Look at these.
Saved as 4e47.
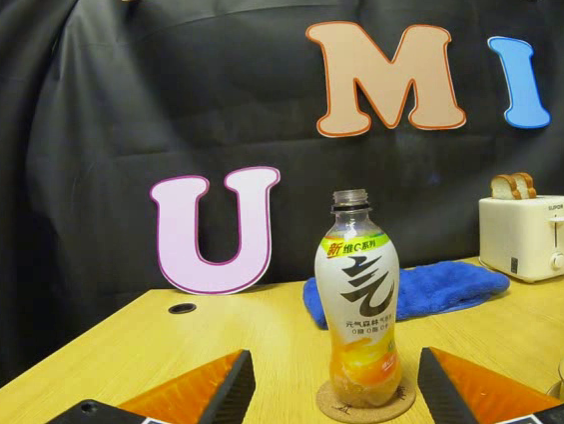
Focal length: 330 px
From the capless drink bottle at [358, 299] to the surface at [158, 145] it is 60 cm.
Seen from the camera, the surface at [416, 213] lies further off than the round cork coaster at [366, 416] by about 45 cm.
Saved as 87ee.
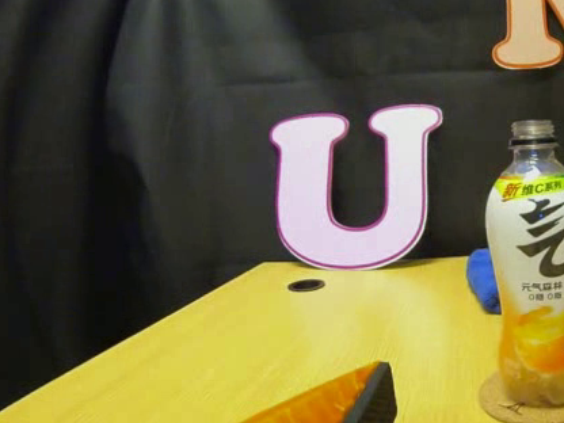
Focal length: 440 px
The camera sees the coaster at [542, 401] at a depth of 21 cm.
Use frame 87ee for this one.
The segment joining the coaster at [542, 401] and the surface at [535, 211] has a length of 15 cm.
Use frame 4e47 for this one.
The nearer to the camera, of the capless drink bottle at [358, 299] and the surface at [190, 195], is the capless drink bottle at [358, 299].
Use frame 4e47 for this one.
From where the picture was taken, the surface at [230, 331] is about 43 cm away.
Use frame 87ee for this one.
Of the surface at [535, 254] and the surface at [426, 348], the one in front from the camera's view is the surface at [535, 254].
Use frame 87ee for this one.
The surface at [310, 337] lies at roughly 42 cm from the camera.
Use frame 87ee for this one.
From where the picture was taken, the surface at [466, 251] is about 64 cm away.
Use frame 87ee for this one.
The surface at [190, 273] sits 76 cm from the camera.
